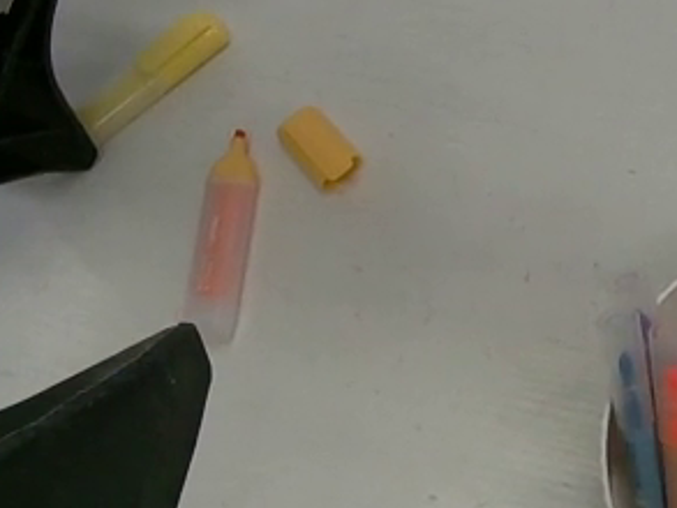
The camera sees point (421, 107) at a depth of 436 millimeters.
From the lens, point (558, 211) is about 400 millimeters away.
The scene depth at point (100, 400) is 117 millimeters.
In camera coordinates, point (248, 368) has a depth of 414 millimeters.
Point (421, 393) is at a depth of 388 millimeters.
The range from the camera to point (541, 372) is 377 millimeters.
Seen from the camera, point (361, 128) lies at a depth of 441 millimeters.
